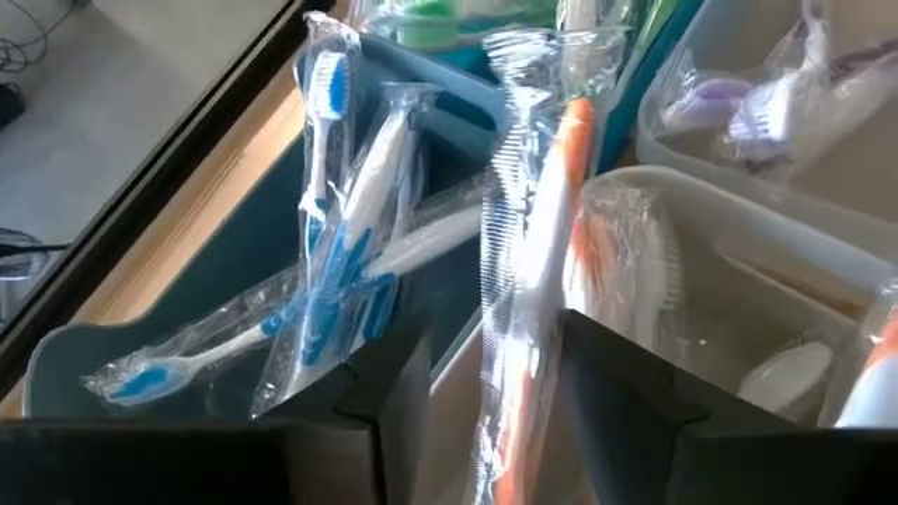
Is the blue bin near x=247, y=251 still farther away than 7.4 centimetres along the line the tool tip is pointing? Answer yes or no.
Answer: yes
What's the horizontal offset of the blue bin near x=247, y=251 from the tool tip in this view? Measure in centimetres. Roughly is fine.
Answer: left: 11
